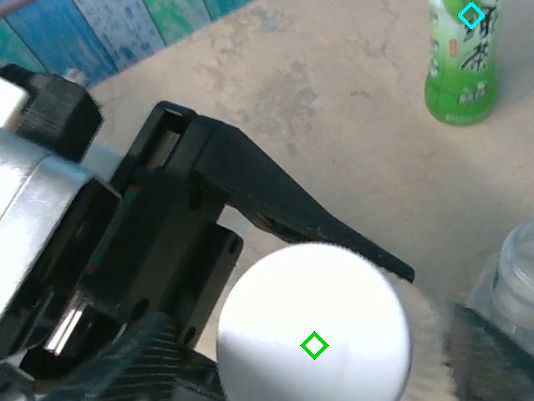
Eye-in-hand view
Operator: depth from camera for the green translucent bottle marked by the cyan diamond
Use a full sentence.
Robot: The green translucent bottle marked by the cyan diamond sits 354 mm from the camera.
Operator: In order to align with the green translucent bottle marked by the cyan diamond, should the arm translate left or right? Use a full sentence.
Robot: To reach the green translucent bottle marked by the cyan diamond, the hand has to go right.
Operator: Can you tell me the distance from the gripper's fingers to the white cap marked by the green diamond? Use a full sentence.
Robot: The white cap marked by the green diamond is located 8 mm from the end effector's fingertips.
